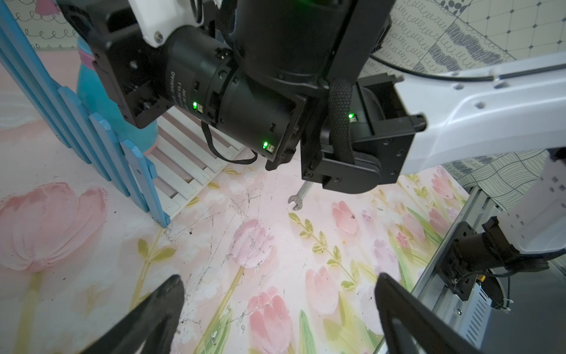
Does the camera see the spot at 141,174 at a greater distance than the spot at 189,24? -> Yes.
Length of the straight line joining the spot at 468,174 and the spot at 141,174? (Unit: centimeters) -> Approximately 88 centimetres.
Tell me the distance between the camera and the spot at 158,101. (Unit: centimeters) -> Approximately 16 centimetres.
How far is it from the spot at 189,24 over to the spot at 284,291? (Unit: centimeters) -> Approximately 32 centimetres.
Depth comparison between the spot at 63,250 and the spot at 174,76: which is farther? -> The spot at 63,250.
